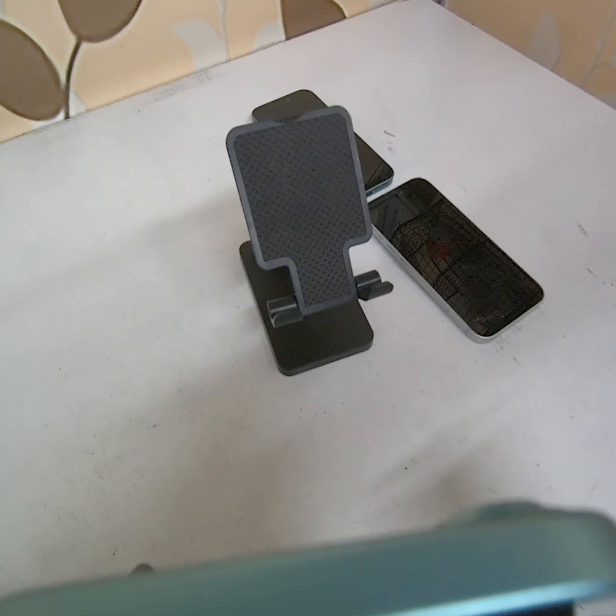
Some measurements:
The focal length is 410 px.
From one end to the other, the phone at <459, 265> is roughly 143 mm.
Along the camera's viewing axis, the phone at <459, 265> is 314 mm out.
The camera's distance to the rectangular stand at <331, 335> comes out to 284 mm.
